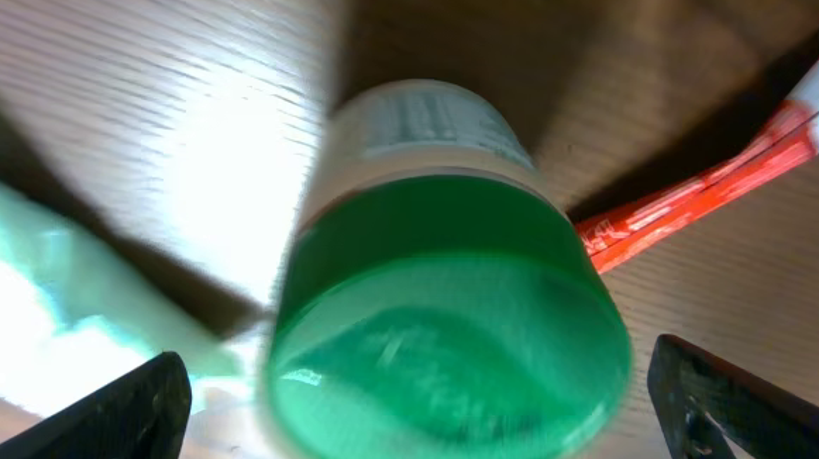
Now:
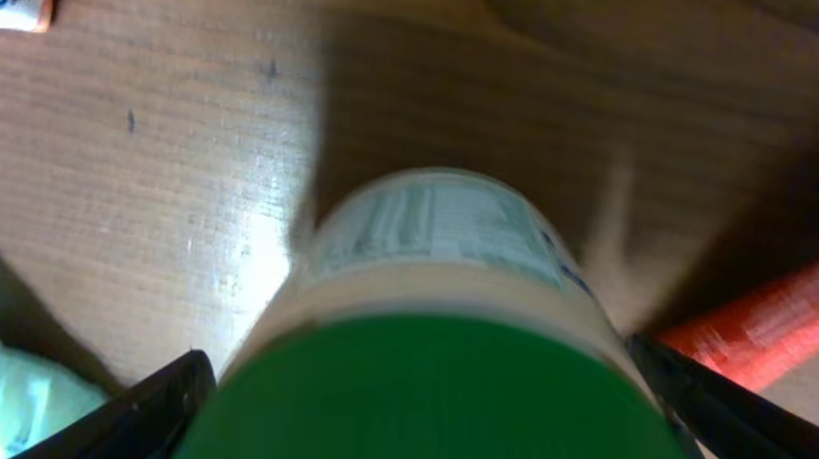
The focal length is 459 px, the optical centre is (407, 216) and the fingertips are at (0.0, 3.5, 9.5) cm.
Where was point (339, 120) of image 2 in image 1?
[361, 28]
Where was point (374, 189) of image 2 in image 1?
[389, 90]
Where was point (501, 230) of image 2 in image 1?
[495, 133]
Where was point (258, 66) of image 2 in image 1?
out of view
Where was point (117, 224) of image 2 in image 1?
[132, 89]
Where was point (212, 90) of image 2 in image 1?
out of view
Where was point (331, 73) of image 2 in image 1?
out of view
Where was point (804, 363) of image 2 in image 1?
[653, 243]
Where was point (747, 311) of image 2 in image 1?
[633, 212]
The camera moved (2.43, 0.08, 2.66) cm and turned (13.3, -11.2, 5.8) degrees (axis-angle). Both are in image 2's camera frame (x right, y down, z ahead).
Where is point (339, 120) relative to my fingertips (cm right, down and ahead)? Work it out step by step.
In image 1: (361, 28)
Lens distortion: small
With the camera's turn undone = (361, 28) rotated by (-13.3, 11.2, -5.8) degrees = (439, 145)
Shift in x = 439 - 339 = 100 px
Pixels from centre = 439 - 407 = 32 px
Depth = (focal length · move right - pixels from centre · move ahead) / shift = (459 · 2.43 - 32 · 2.66) / 100 = (1115.37 - 85.12) / 100 = 1030.25 / 100 = 10.3 cm
Right of the camera = (x - centre x) · depth / focal length = (339 - 407) · 10.3 / 459 = -1.5 cm
Down from the camera = (y - centre y) · depth / focal length = (120 - 216) · 10.3 / 459 = -2.2 cm
Offset = (right, down, depth) - fingertips = (-1.5, -2.2, 10.3) - (0.0, 3.5, 9.5) = (-1.5, -5.7, 0.8) cm
Between the fingers? no
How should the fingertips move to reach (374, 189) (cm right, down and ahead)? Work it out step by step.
In image 1: (389, 90)
Lens distortion: small
With the camera's turn undone = (389, 90) rotated by (-13.3, 11.2, -5.8) degrees = (472, 197)
Shift in x = 472 - 374 = 98 px
Pixels from centre = 472 - 407 = 65 px
Depth = (focal length · move right - pixels from centre · move ahead) / shift = (459 · 2.43 - 65 · 2.66) / 98 = (1115.37 - 172.9) / 98 = 942.47 / 98 = 9.6 cm
Right of the camera = (x - centre x) · depth / focal length = (374 - 407) · 9.6 / 459 = -0.7 cm
Down from the camera = (y - centre y) · depth / focal length = (189 - 216) · 9.6 / 459 = -0.6 cm
Offset = (right, down, depth) - fingertips = (-0.7, -0.6, 9.6) - (0.0, 3.5, 9.5) = (-0.7, -4.1, 0.1) cm
Between the fingers? no
